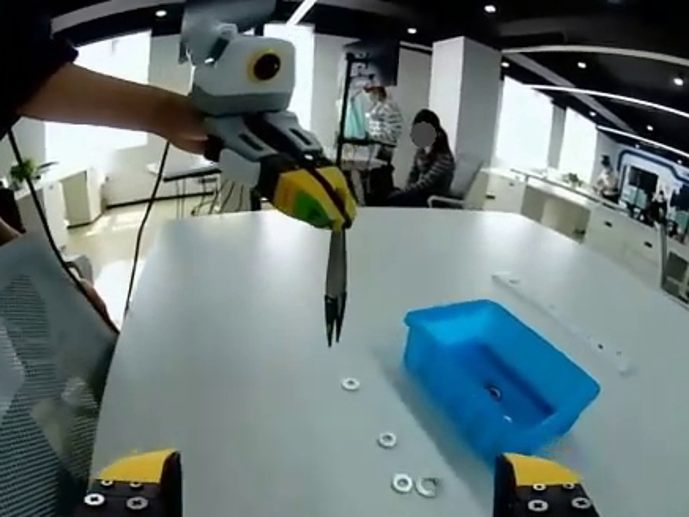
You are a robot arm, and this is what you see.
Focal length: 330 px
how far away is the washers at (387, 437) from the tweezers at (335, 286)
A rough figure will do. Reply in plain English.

The tweezers at (335, 286) and the washers at (387, 437) sit about 12 cm from each other.

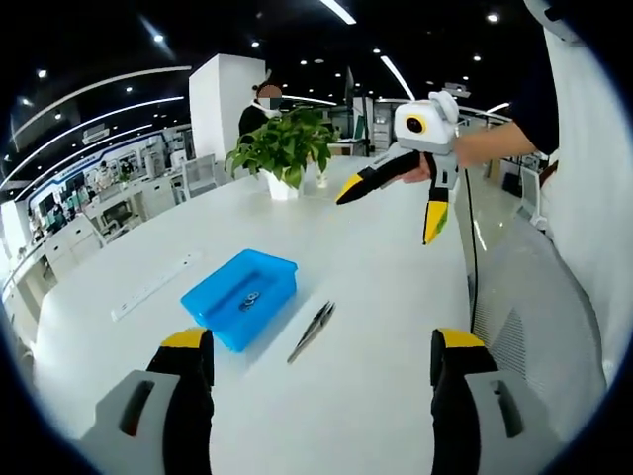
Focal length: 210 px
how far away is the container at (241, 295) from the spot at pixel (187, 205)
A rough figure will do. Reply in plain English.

The spot at pixel (187, 205) and the container at (241, 295) sit about 77 cm from each other.

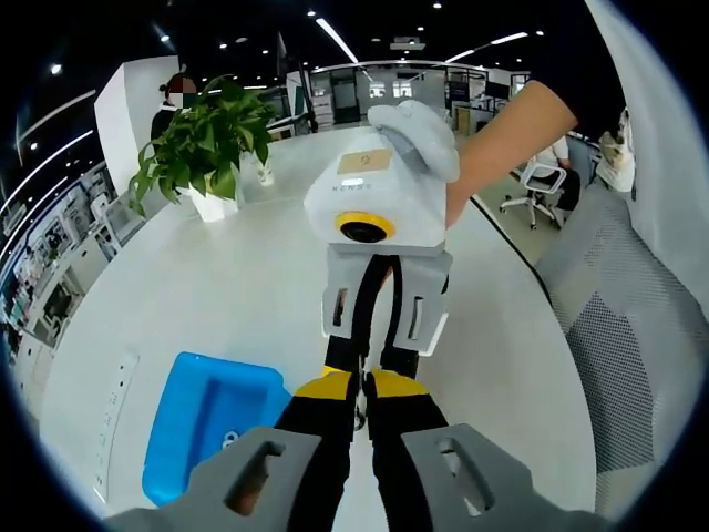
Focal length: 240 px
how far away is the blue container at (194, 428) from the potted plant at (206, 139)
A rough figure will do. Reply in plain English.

The potted plant at (206, 139) and the blue container at (194, 428) sit about 44 cm from each other.

